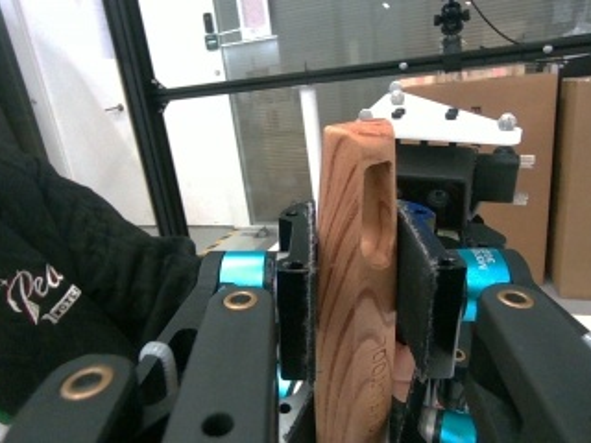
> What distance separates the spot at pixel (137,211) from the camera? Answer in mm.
Estimated at 3330 mm.
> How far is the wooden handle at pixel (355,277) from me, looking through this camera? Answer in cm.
Estimated at 8.9 cm.
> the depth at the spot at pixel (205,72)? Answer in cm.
The spot at pixel (205,72) sits about 281.2 cm away.
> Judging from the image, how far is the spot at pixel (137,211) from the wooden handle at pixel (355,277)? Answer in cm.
Best guess: 349.2 cm.
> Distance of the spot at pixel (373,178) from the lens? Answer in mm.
About 89 mm from the camera.
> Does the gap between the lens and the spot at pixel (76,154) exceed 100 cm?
Yes
